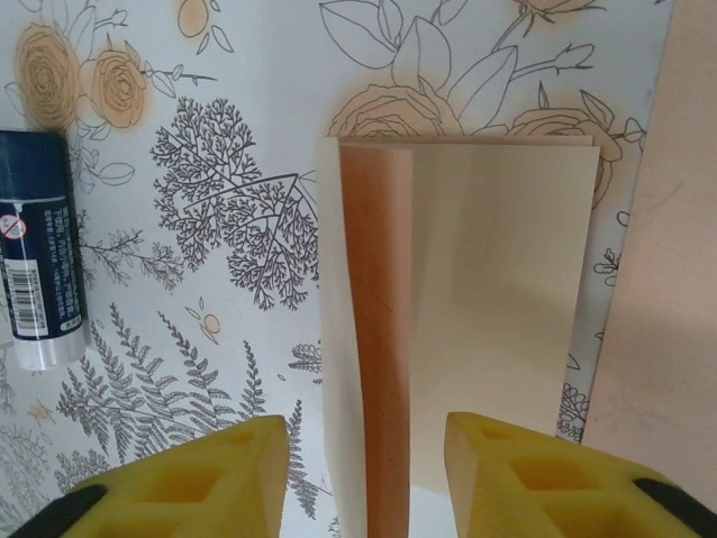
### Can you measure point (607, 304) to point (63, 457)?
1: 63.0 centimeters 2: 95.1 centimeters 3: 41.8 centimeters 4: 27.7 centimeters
4: 27.7 centimeters

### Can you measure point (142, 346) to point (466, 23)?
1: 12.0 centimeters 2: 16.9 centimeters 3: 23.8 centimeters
2: 16.9 centimeters

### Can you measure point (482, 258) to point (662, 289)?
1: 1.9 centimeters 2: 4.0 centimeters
2: 4.0 centimeters

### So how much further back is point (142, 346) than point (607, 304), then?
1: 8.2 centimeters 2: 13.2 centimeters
1: 8.2 centimeters

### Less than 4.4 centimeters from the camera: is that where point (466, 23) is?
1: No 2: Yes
1: No

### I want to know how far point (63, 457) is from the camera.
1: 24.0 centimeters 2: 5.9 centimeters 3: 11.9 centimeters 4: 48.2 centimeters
1: 24.0 centimeters

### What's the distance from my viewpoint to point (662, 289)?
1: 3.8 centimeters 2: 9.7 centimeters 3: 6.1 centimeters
2: 9.7 centimeters

